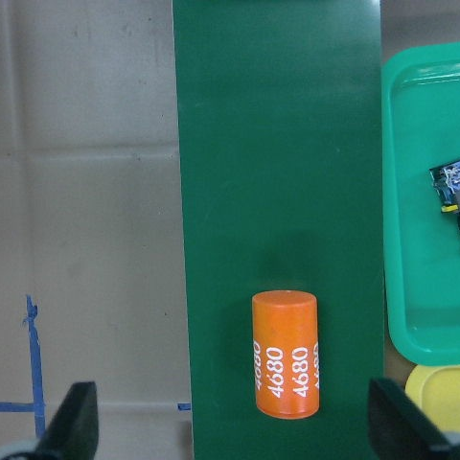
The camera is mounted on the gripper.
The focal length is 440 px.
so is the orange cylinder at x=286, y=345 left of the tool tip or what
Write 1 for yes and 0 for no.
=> 0
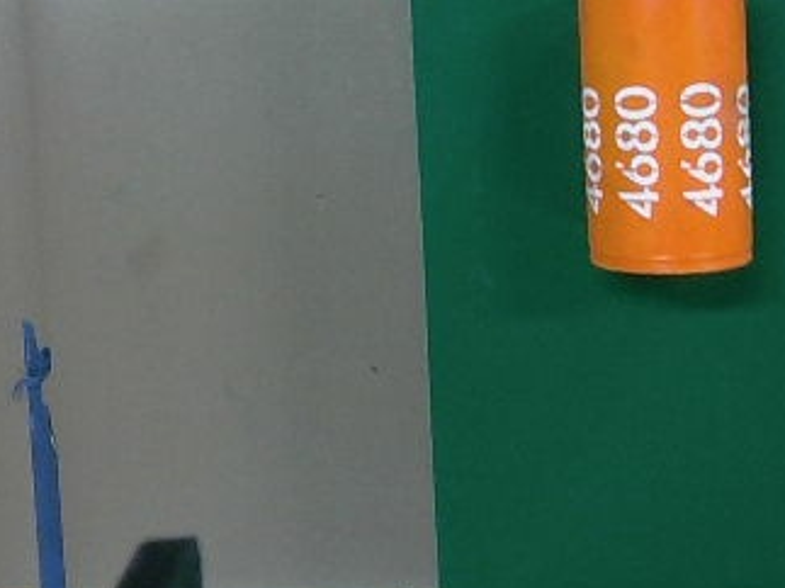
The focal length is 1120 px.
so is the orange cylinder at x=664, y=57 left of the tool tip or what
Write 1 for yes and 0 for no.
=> 0
